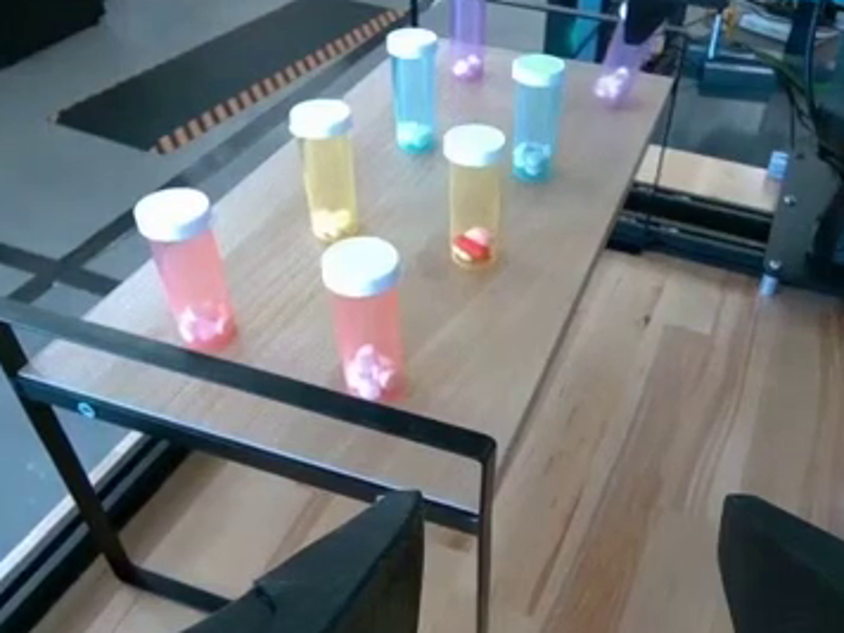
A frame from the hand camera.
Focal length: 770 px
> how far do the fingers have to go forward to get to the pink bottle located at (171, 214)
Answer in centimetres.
18.9 cm
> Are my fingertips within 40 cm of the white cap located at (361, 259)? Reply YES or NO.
YES
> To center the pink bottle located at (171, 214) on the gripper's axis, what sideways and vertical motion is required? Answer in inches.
5.4 in left, 0.9 in up
